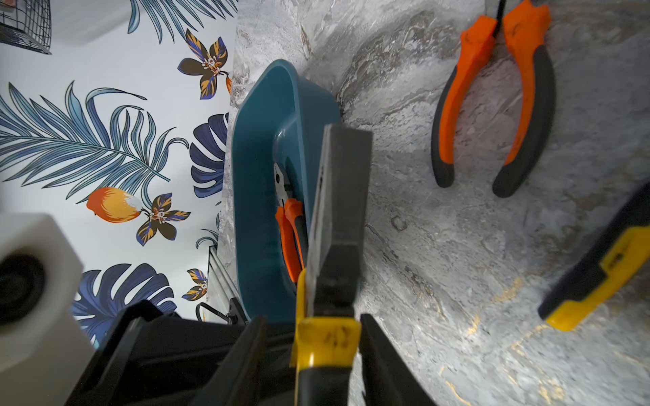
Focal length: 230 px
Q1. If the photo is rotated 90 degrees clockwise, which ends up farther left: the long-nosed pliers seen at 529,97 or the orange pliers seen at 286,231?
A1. The orange pliers.

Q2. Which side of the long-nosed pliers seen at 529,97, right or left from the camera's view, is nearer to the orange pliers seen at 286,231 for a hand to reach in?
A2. Left.

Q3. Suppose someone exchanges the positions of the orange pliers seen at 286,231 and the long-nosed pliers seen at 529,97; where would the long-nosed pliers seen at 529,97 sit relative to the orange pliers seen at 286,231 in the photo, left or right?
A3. Left.

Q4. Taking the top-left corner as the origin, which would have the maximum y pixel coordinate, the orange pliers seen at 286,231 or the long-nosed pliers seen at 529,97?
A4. The orange pliers.

